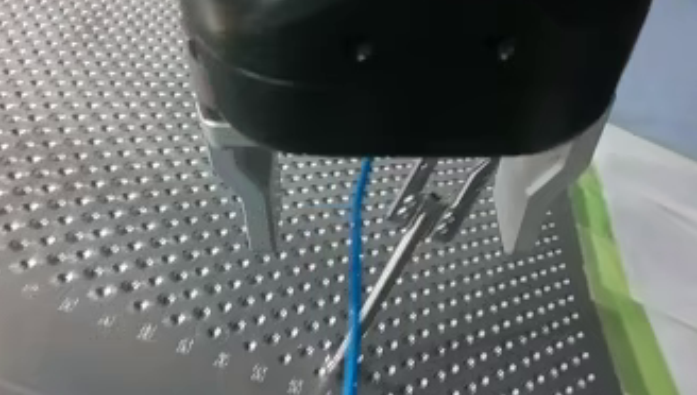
Input: What's the camera depth reading for pixel [217, 241]? No need to be exact.
Output: about 40 centimeters
Input: From where the camera sits, does pixel [553, 323] lie nearer than pixel [362, 381]?
Output: no
Input: Any idea how far pixel [215, 308] is from pixel [362, 381]? No need to be exact.
Output: about 9 centimeters
Input: Looking from the camera, how much further away is pixel [219, 383] than pixel [336, 47]? No need to be exact.
Output: about 23 centimeters
Input: What's the z-distance of pixel [173, 279] from the camera? No need to be exact.
Output: about 36 centimeters
Input: Say how far pixel [217, 241] is from pixel [219, 383]. No need to be exact.
Output: about 11 centimeters
Input: How far does pixel [215, 308] lie from the point of view of this shot? No need to be exact.
Output: about 35 centimeters
